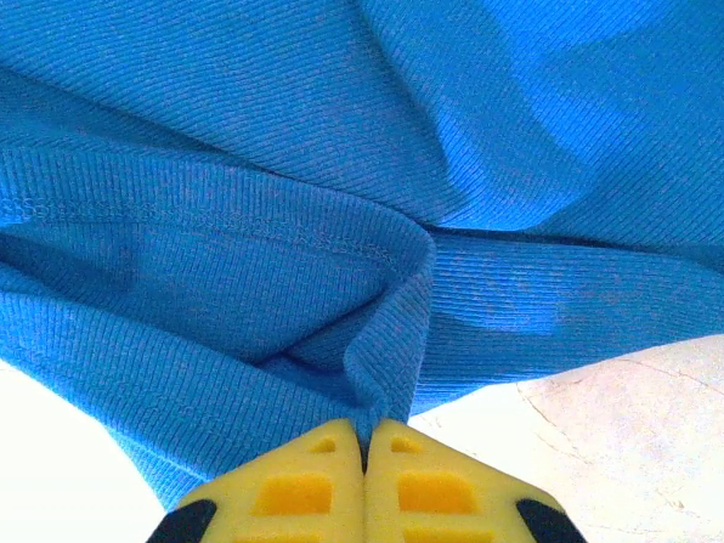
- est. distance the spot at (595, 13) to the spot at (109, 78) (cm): 13
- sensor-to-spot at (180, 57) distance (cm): 12
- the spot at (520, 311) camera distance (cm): 13
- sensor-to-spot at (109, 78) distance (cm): 12
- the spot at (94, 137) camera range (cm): 13
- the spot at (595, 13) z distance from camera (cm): 13
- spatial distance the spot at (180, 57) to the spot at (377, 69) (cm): 5
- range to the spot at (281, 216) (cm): 13
